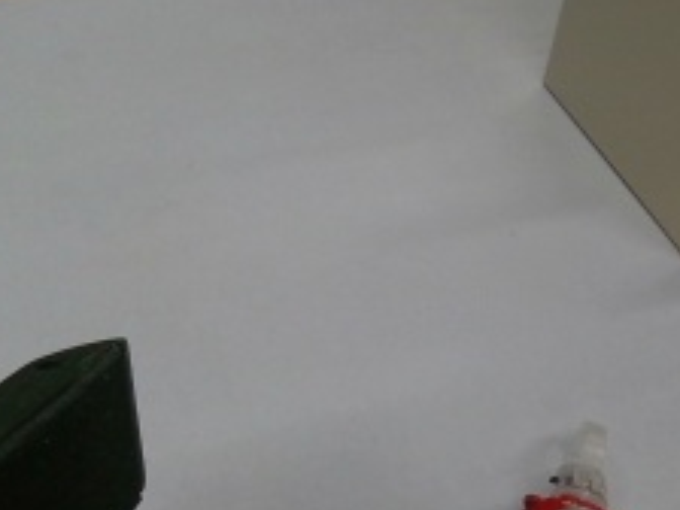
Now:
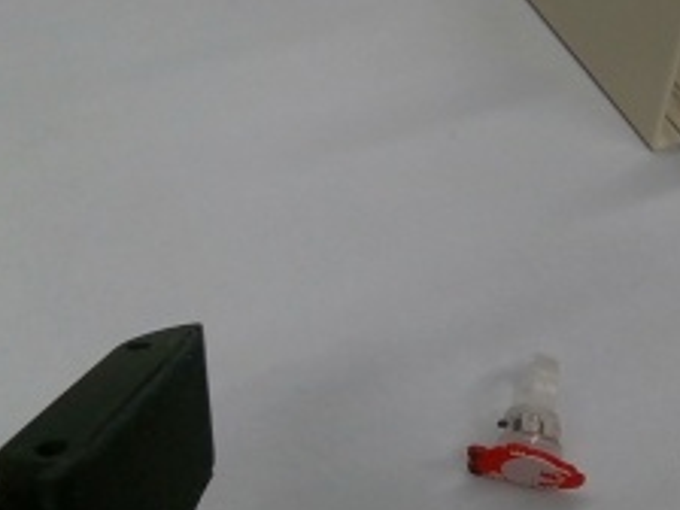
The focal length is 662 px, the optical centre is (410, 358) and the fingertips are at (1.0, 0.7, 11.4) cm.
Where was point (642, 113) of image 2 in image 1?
[679, 228]
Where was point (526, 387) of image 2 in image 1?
[576, 450]
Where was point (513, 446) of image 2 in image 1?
[566, 497]
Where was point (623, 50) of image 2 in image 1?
[665, 174]
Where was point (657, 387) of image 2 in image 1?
out of view
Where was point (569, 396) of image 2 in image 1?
[613, 462]
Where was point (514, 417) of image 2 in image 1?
[565, 474]
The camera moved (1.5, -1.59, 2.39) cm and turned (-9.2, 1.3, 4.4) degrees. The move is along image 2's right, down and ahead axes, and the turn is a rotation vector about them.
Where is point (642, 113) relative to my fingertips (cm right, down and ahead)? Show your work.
Same point in image 1: (679, 228)
Lens distortion: small
Without the rotation = (679, 228) rotated by (9.2, -1.3, -4.4) degrees = (659, 94)
Disparity in y = 94 - 113 = -19 px
Pixels from centre = 94 - 358 = -264 px
Depth = (focal length × move down - pixels from centre × move ahead) / disparity = (662 × (-1.59) - (-264) × 2.39) / (-19) = (-1052.58 - (-630.96)) / (-19) = -421.62 / (-19) = 22.2 cm
Right of the camera = (x - centre x) × depth / focal length = (642 - 410) × 22.2 / 662 = 7.8 cm
Down from the camera = (y - centre y) × depth / focal length = (113 - 358) × 22.2 / 662 = -8.2 cm
From the fingertips = (right, down, depth) - fingertips = (7.8, -8.2, 22.2) - (1.0, 0.7, 11.4) = (6.8, -8.9, 10.8) cm
Between the fingers? no
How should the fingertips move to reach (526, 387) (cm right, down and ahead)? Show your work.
Same point in image 1: (576, 450)
Lens distortion: small
Without the rotation = (576, 450) rotated by (9.2, -1.3, -4.4) degrees = (561, 331)
Disparity in y = 331 - 387 = -56 px
Pixels from centre = 331 - 358 = -27 px
Depth = (focal length × move down - pixels from centre × move ahead) / disparity = (662 × (-1.59) - (-27) × 2.39) / (-56) = (-1052.58 - (-64.53)) / (-56) = -988.05 / (-56) = 17.6 cm
Right of the camera = (x - centre x) × depth / focal length = (526 - 410) × 17.6 / 662 = 3.1 cm
Down from the camera = (y - centre y) × depth / focal length = (387 - 358) × 17.6 / 662 = 0.8 cm
From the fingertips = (right, down, depth) - fingertips = (3.1, 0.8, 17.6) - (1.0, 0.7, 11.4) = (2.1, 0.1, 6.2) cm
Between the fingers? no
